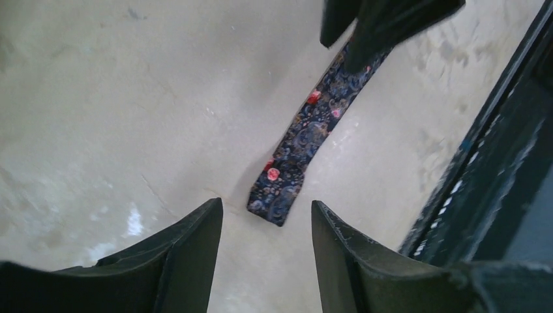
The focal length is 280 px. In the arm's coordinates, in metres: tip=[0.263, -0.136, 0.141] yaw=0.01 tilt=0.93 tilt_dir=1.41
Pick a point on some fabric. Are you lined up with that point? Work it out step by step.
Fabric: at (277, 186)
Where the gripper would land if lowered vertically: (241, 192)
Gap right in the picture ~ 0.028 m
Gap up in the picture ~ 0.008 m
Picture right, in the arm's axes = (cos(yaw), sin(yaw)) = (cos(0.01), sin(0.01)) = (1.000, 0.010)
Picture up, in the arm's axes = (-sin(yaw), cos(yaw)) = (-0.010, 1.000)
Move = gap right * picture right + gap up * picture up = 0.028 * (1.000, 0.010) + 0.008 * (-0.010, 1.000) = (0.028, 0.008) m
New position = tip + move = (0.263, -0.136) + (0.028, 0.008) = (0.291, -0.128) m
Distance to move = sqrt(0.028**2 + 0.008**2) = 0.029 m
Lined up (within 0.02 m)? 0.029 >= 0.02, so no
